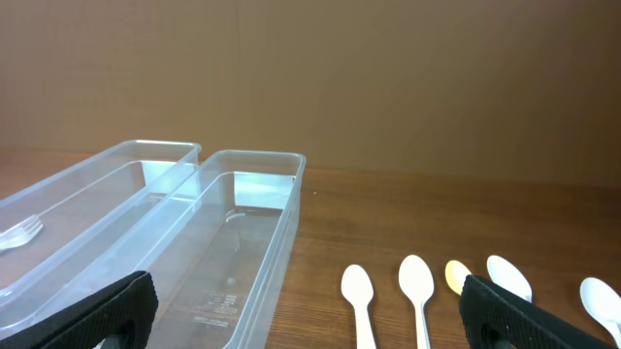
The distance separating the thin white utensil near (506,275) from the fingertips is 34.3 centimeters.
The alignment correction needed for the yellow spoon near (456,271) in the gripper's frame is 16.6 centimeters to the right and 17.5 centimeters down.
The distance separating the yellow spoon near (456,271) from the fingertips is 31.5 centimeters.
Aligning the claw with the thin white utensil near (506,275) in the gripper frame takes 21.9 centimeters to the right and 17.6 centimeters down.
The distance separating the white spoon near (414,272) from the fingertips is 28.9 centimeters.
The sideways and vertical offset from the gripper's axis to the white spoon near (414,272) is 11.7 centimeters to the right and 17.3 centimeters down.
